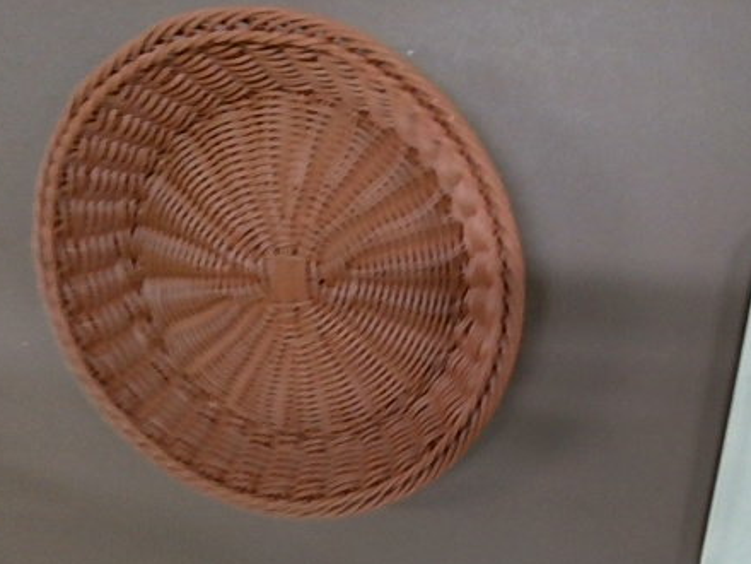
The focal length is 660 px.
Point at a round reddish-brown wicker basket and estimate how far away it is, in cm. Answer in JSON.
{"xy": [280, 248], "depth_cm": 41.2}
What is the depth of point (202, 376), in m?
0.448
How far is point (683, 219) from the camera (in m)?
0.388
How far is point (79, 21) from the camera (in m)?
0.398
